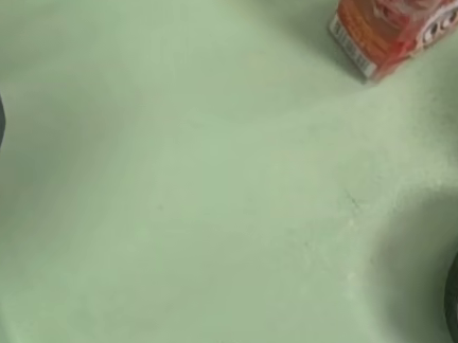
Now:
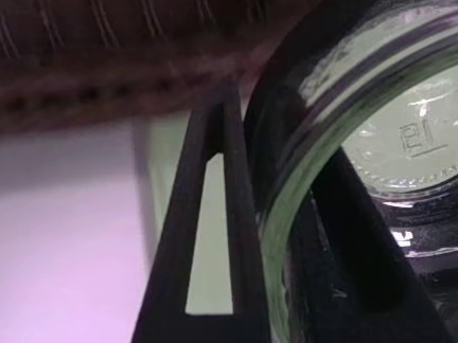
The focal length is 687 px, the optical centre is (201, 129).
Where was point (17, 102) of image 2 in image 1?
out of view
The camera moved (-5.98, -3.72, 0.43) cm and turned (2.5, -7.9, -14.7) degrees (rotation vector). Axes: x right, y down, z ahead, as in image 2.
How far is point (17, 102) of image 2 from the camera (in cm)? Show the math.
In image 1: out of view, so can't triangulate
Depth by eye ≈ 20.9 cm
